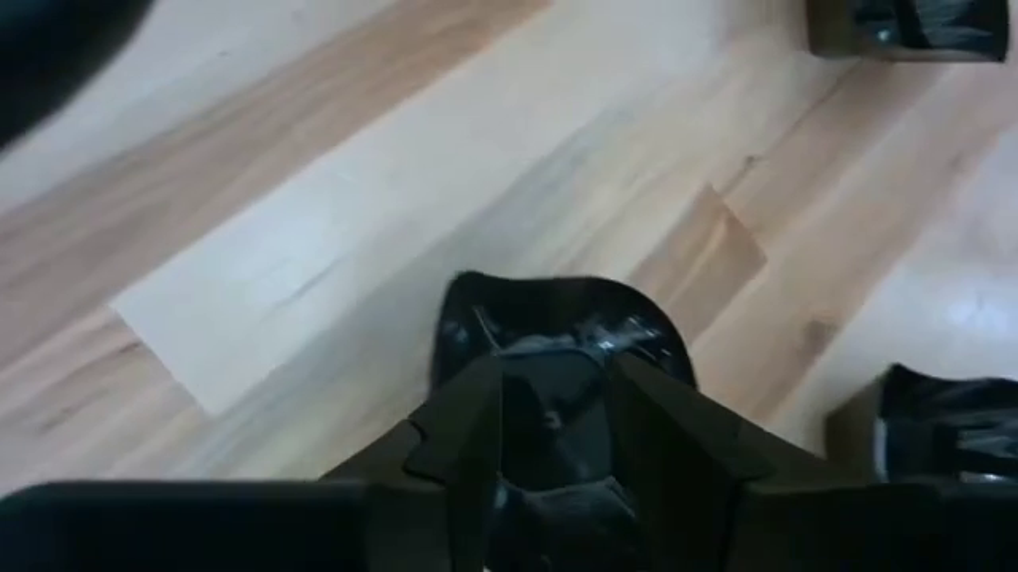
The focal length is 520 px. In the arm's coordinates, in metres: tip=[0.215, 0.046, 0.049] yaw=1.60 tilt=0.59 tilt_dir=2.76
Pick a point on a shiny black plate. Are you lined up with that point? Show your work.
Shiny black plate: at (547, 318)
Going straight down, the gripper lands at: (520, 383)
Gap right in the picture: about 0.009 m
Gap up in the picture: about 0.018 m
Picture right, in the arm's axes = (cos(yaw), sin(yaw)) = (cos(1.60), sin(1.60)) = (-0.029, 1.000)
Picture up, in the arm's axes = (-sin(yaw), cos(yaw)) = (-1.000, -0.029)
Move = gap right * picture right + gap up * picture up = 0.009 * (-0.029, 1.000) + 0.018 * (-1.000, -0.029) = (-0.018, 0.008) m
Goal = tip + move = (0.215, 0.046) + (-0.018, 0.008) = (0.197, 0.054) m
Distance to move = sqrt((-0.018)^2 + 0.008^2) = 0.01970 m
Lined up (within 0.02 m)? 0.01970 < 0.02, so yes
